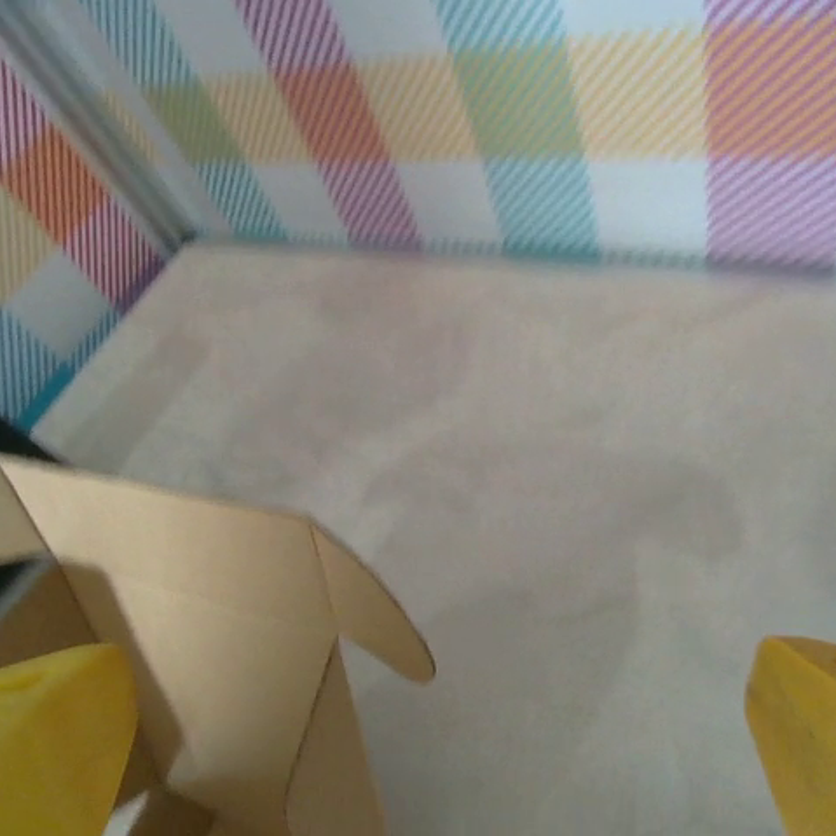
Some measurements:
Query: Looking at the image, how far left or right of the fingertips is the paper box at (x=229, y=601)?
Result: 2.8 inches left
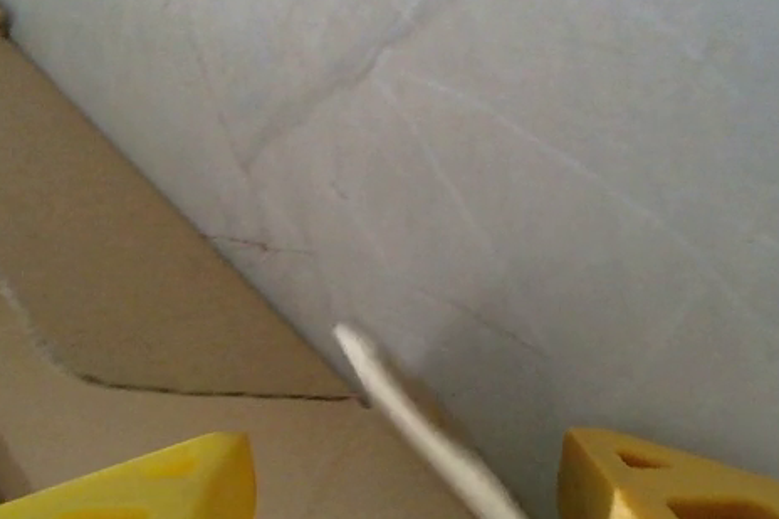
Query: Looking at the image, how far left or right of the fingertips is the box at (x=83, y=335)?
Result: 2.0 inches left
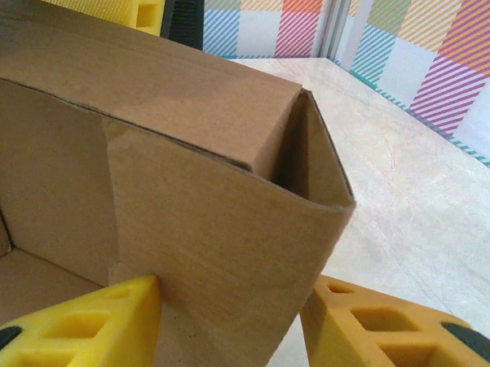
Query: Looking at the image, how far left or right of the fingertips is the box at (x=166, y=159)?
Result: 0.5 inches left
